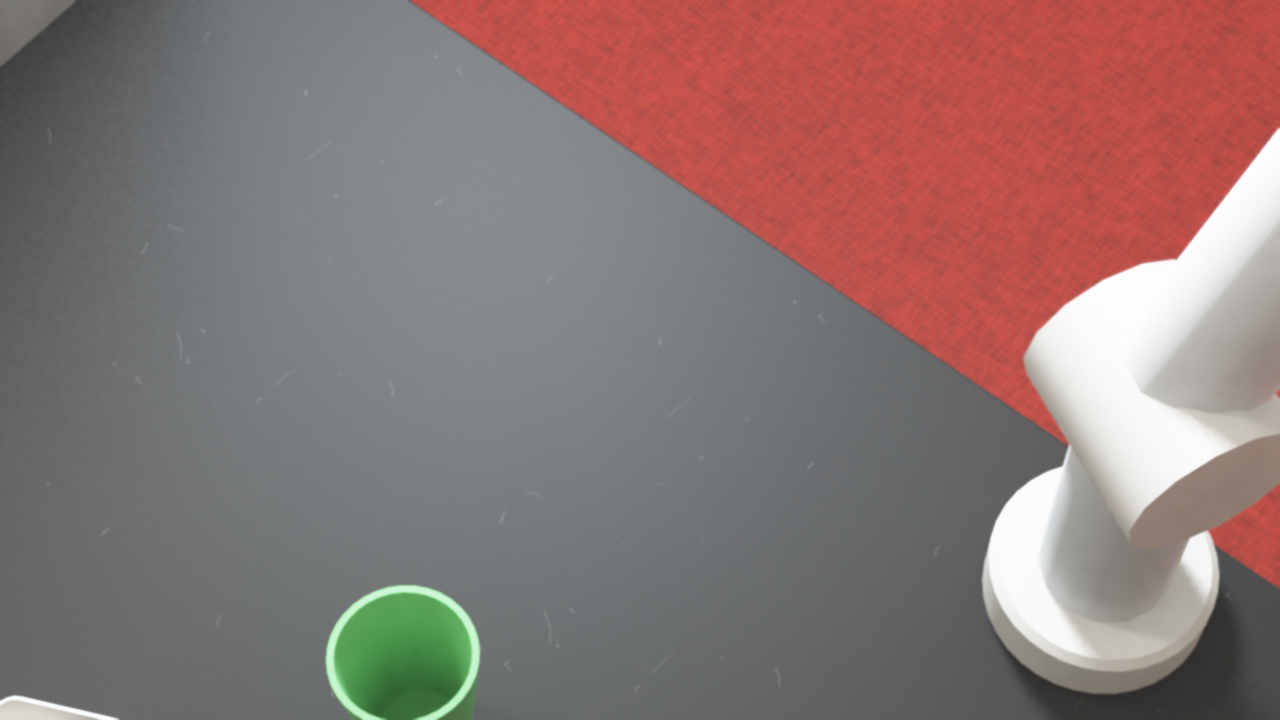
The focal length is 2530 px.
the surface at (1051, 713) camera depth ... 3.9 ft
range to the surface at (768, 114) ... 7.1 ft
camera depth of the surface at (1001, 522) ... 3.9 ft
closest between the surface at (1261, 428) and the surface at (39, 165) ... the surface at (1261, 428)
